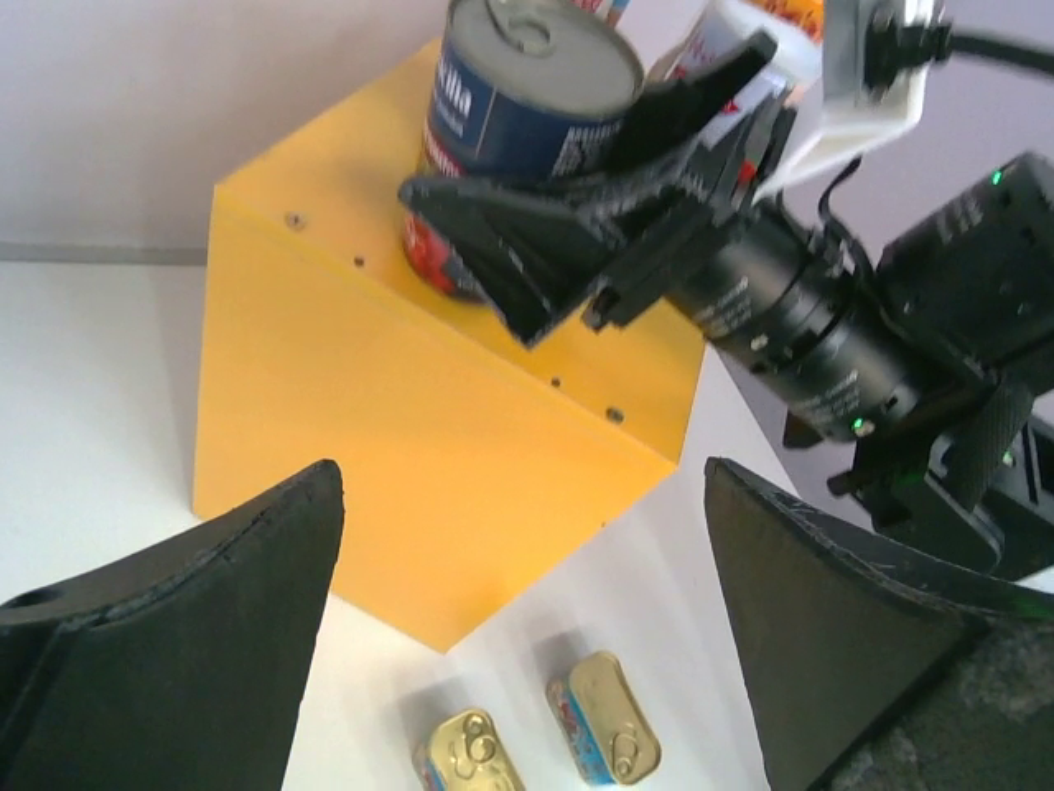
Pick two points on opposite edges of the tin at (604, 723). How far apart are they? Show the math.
Real size ~ 6.6 cm
Edge pixels: (568, 741), (638, 707)
Size in pixels = sqrt((638 - 568)**2 + (741 - 707)**2) = 78 px
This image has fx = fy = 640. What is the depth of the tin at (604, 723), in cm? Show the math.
Distance = focal length * real size / size in pixels = 640 * 6.6 / 78 = 54.2 cm
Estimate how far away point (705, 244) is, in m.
0.210
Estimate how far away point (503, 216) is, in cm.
23.2
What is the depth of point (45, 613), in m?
0.067
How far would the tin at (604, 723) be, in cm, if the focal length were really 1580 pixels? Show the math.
Distance = focal length * real size / size in pixels = 1580 * 6.6 / 78 = 133.7 cm
